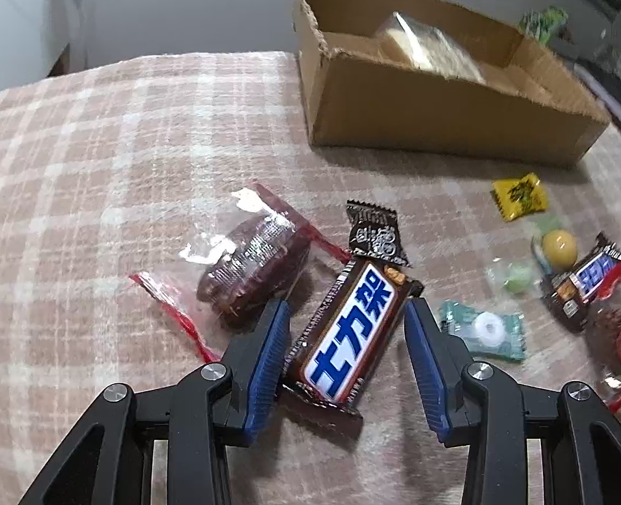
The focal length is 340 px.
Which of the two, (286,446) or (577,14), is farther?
(577,14)

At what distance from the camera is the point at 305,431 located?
0.116 m

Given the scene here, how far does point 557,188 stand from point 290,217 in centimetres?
22.7

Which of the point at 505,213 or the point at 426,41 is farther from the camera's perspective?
the point at 426,41

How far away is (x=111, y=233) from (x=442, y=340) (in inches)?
5.91

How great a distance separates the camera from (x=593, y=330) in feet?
0.488

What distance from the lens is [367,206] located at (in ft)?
0.578

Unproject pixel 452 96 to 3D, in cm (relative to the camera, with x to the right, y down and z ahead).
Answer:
(7.7, -8.5, 16.1)

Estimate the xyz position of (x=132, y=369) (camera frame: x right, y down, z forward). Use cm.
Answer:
(-7.2, 4.8, 11.8)

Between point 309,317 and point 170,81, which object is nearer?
point 309,317

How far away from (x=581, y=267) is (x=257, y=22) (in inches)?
26.71

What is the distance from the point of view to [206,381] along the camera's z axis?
0.080 m

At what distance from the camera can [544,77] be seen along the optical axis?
10.11 inches

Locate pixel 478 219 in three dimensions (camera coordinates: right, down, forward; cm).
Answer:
(10.1, -1.8, 18.8)

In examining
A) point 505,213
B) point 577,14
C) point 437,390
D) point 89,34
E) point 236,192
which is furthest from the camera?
point 577,14

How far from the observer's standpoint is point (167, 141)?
0.591 ft

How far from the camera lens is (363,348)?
11.8 centimetres

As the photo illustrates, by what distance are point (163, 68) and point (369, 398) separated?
0.837 feet

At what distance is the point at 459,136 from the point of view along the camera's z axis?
0.194m

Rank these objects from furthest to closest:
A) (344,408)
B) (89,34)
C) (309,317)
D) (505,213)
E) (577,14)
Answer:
(577,14), (89,34), (505,213), (309,317), (344,408)

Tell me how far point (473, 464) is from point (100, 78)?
30.1 centimetres

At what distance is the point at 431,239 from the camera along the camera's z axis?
0.572 ft

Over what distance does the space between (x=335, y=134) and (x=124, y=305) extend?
14.3 centimetres
